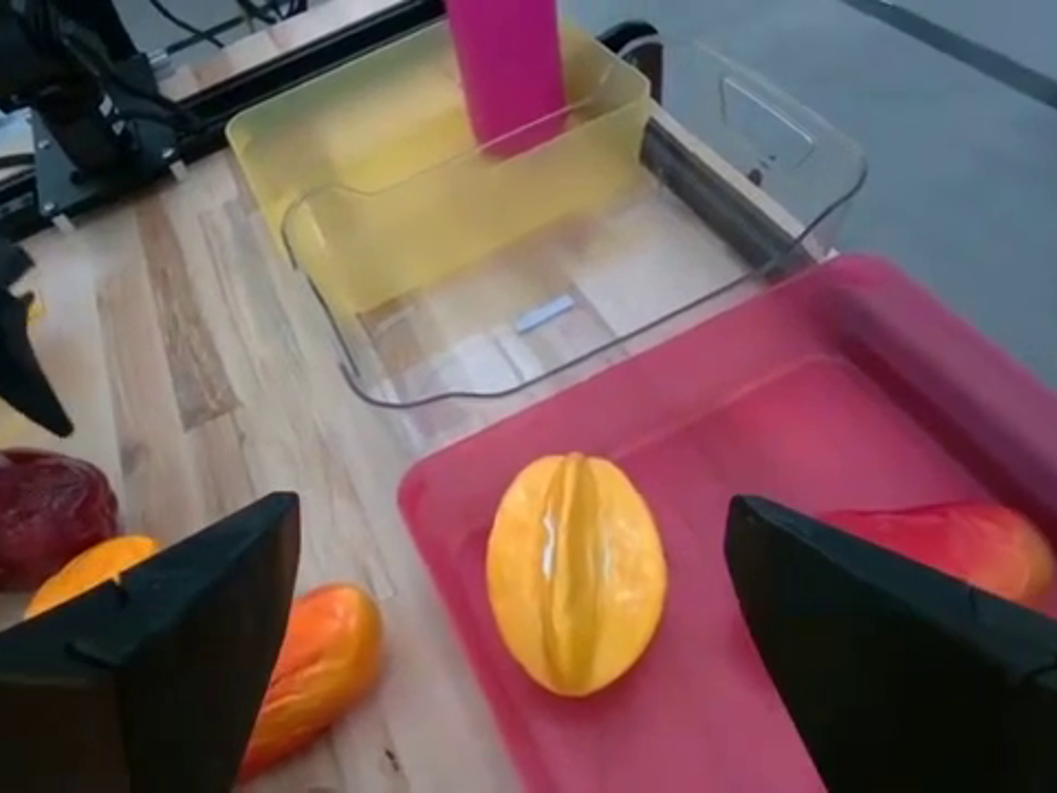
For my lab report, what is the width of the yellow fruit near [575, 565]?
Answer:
0.07 metres
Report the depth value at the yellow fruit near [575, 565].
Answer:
0.29 metres
